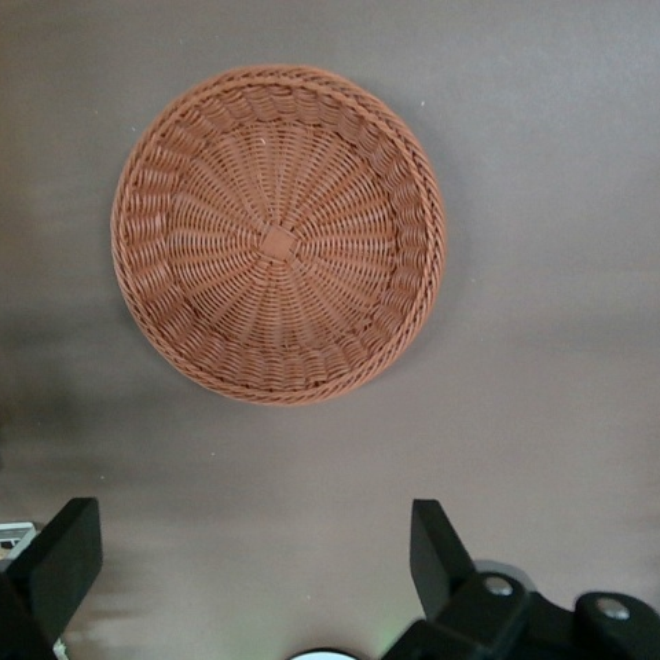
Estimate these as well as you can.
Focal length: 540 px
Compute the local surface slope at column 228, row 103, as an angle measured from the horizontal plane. 56 degrees
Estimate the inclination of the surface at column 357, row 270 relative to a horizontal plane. 4 degrees
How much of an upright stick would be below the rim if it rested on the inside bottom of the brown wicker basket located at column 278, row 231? 0.045 metres
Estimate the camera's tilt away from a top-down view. 15 degrees
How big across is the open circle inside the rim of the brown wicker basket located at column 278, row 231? 0.274 metres
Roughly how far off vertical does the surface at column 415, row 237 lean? 29 degrees
